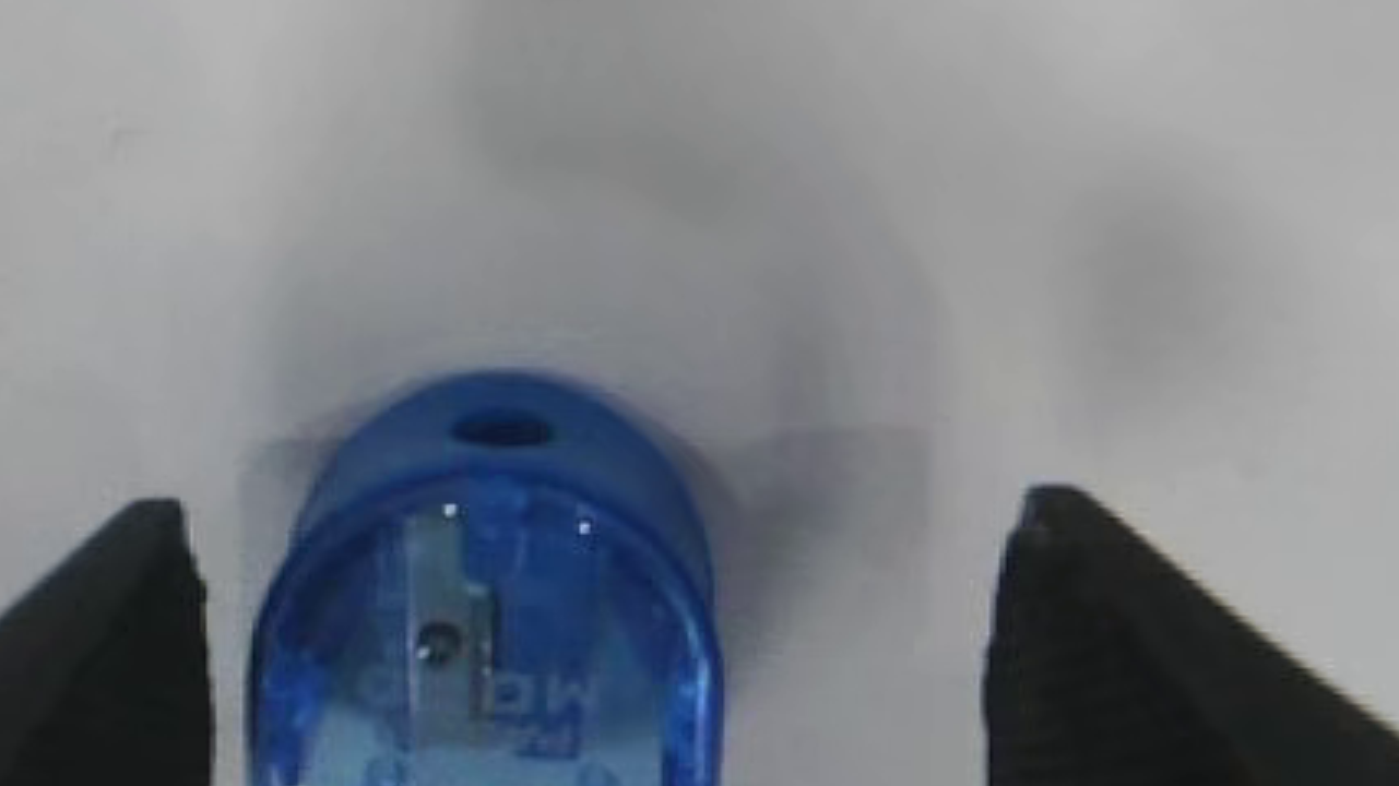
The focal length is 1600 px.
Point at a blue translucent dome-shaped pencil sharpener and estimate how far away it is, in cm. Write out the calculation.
Position in the image: (486, 673)
Opposite edges: (253, 641), (715, 641)
Size in pixels = 715 - 253 = 462 px
Physical size: about 3.4 cm
Depth = focal length * physical size / size in pixels = 1600 * 3.4 / 462 = 11.8 cm
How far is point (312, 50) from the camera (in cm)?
12.6
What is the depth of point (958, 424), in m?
0.134
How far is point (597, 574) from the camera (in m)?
0.118
